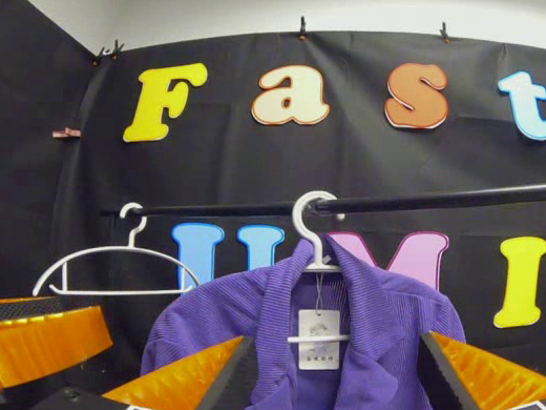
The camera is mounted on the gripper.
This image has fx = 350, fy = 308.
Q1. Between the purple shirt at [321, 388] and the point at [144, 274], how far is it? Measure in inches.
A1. Around 28.4 in, point to point.

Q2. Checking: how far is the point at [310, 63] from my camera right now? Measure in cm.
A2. Roughly 94.2 cm from the viewpoint.

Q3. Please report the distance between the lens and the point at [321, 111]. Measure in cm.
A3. It's roughly 90.1 cm from the lens.

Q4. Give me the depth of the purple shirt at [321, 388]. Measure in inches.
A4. About 13.5 in.

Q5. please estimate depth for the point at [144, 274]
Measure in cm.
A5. 91.9 cm, roughly.

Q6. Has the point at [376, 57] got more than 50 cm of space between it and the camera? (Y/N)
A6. Y

